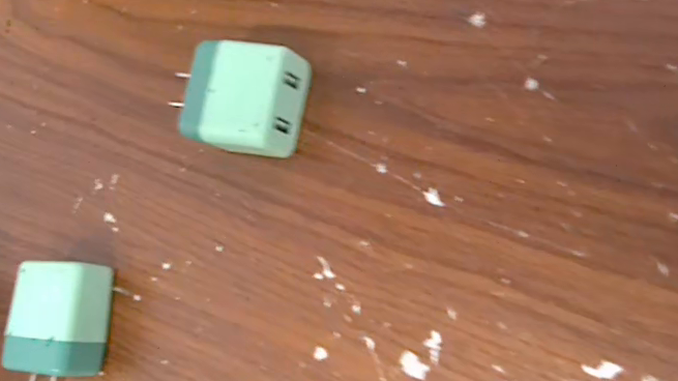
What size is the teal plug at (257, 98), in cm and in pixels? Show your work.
Actual size ≈ 5.4 cm
Edge pixels: (188, 83), (303, 109)
Size in pixels = √((303 − 188)² + (109 − 83)²) = 118 px
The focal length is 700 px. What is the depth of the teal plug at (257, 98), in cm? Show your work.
Distance = focal length × actual size / size in pixels = 700 × 5.4 / 118 = 32.0 cm
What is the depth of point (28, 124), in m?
0.412
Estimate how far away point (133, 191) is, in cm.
35.5
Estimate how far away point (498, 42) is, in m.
0.277
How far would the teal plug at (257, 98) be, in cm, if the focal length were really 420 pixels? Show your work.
Distance = focal length × actual size / size in pixels = 420 × 5.4 / 118 = 19.2 cm
